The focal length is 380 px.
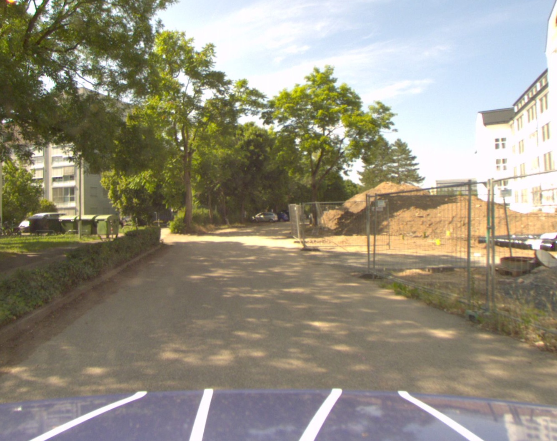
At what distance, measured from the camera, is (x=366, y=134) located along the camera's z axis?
24.5 metres

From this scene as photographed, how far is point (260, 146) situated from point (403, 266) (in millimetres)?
27486

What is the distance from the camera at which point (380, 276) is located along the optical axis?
35.1ft

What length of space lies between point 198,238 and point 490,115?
73.0 metres

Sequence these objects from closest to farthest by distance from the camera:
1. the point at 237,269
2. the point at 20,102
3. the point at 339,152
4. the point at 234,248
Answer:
the point at 20,102, the point at 237,269, the point at 234,248, the point at 339,152

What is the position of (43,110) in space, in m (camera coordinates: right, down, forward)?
(-4.57, -2.12, 6.56)

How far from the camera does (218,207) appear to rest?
1722 inches

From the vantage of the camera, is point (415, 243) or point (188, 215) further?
point (188, 215)

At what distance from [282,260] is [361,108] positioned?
710 inches

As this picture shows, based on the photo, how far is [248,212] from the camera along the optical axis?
56324mm

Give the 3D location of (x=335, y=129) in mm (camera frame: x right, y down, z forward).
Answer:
(3782, -6568, 28144)

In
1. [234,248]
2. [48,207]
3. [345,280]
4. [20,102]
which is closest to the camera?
[20,102]

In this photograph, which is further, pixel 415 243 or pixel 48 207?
pixel 48 207

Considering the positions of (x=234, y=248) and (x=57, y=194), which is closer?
(x=234, y=248)

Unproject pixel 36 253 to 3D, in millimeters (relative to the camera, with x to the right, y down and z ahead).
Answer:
(-9074, 1250, 12883)

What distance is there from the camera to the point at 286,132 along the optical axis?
2933 cm

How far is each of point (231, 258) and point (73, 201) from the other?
46293mm

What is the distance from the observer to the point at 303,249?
16485 millimetres

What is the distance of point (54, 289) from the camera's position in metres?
5.92

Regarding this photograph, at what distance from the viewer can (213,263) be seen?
503 inches

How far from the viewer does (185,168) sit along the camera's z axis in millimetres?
26072

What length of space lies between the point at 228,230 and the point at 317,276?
20904 millimetres

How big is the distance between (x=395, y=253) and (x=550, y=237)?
5.46 meters
